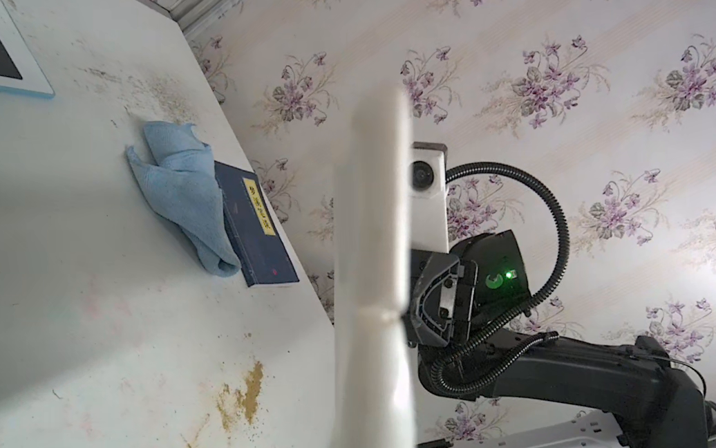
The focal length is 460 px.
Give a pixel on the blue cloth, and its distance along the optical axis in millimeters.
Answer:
(182, 198), 534 millimeters

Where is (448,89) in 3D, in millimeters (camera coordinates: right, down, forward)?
(158, -212, 832)

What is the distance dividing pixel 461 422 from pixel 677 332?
404mm

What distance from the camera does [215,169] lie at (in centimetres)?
68.4

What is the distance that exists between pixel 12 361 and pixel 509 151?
2.405ft

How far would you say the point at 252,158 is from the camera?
915mm

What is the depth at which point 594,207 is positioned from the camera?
30.94 inches

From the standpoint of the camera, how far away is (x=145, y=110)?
0.614 m

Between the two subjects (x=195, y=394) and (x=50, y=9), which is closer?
(x=195, y=394)

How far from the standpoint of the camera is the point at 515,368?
17.62 inches

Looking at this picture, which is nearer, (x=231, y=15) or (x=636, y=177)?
(x=636, y=177)

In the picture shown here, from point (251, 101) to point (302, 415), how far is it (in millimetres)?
560

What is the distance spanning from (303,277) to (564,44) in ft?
1.839

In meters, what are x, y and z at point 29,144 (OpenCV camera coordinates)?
(-0.279, -0.060, 0.416)

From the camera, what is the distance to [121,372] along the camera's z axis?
14.85 inches

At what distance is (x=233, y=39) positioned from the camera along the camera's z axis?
0.904m

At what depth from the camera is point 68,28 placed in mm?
555

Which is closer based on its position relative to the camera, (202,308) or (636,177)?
(202,308)
